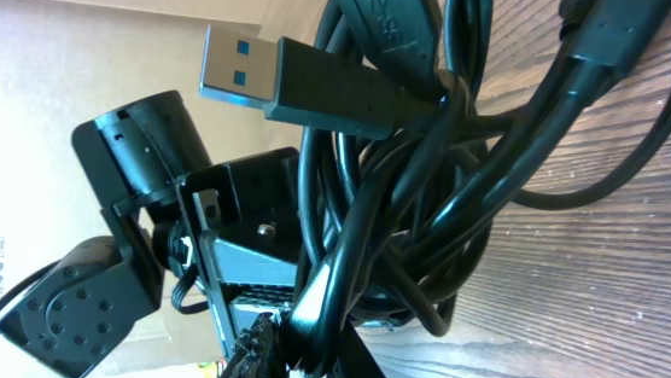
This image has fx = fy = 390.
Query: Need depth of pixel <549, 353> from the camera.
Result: About 22.3 centimeters
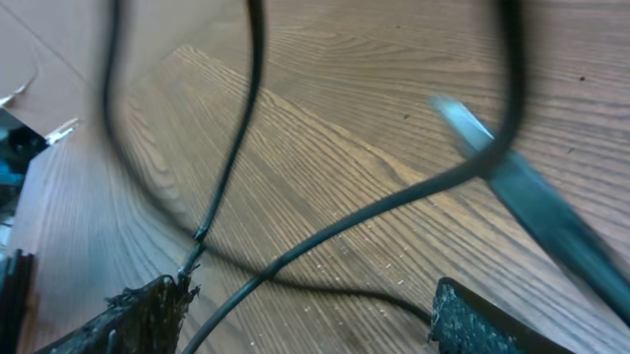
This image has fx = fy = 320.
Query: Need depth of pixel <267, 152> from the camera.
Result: About 32.7 centimeters
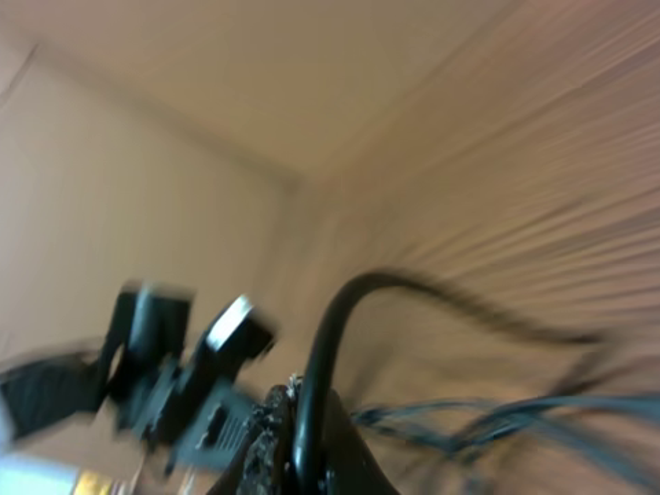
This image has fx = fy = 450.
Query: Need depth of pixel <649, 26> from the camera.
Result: About 28.1 centimeters
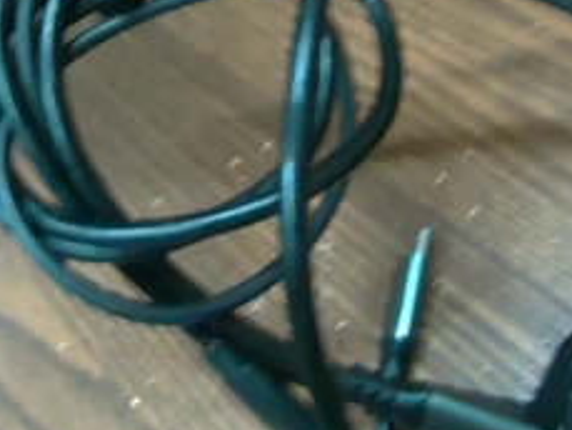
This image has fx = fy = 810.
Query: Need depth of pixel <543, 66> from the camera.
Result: About 21.4 centimeters
